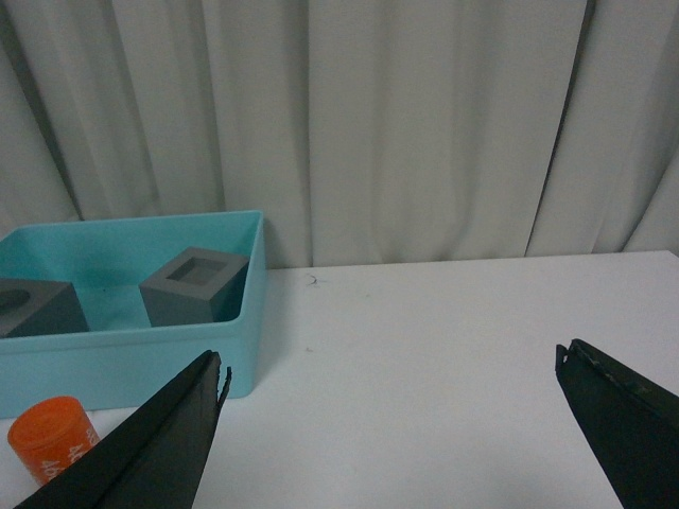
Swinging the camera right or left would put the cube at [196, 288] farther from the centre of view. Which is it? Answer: right
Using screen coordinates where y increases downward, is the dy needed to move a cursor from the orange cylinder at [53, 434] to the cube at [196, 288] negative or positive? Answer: negative
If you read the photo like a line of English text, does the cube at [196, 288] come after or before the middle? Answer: before
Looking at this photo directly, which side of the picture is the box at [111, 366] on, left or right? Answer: left
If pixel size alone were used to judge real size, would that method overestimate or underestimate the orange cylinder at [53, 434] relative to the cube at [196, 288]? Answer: overestimate
